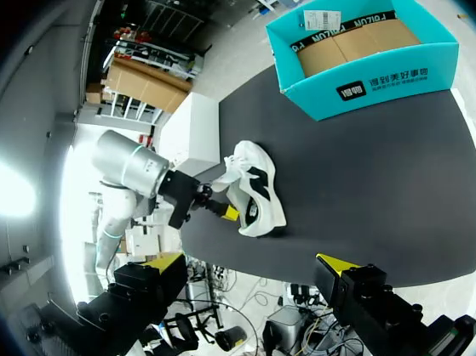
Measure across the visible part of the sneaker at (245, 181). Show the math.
Real size ≈ 23.6 cm
Opposite edges: (232, 154), (271, 232)
Apparent size = √((271 − 232)² + (232 − 154)²) = 87 px
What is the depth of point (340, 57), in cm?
34.3
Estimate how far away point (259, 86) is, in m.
0.56
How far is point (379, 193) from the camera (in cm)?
30.6
